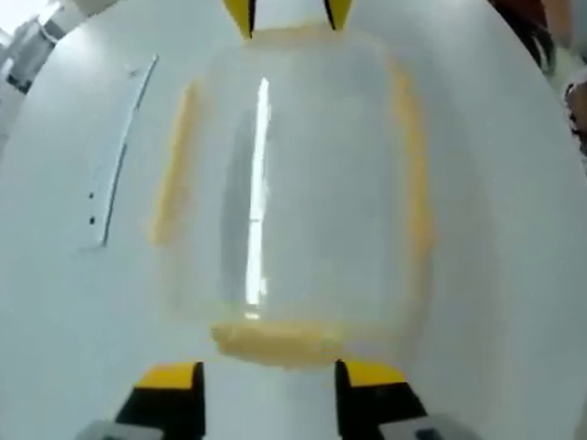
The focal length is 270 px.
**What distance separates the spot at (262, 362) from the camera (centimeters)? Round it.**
18 cm

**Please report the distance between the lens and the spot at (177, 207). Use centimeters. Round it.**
22 cm

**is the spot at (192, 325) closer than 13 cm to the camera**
no

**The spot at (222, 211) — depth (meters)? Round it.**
0.21 m

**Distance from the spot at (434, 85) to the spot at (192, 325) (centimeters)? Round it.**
31 cm

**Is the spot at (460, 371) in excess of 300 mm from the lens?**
no

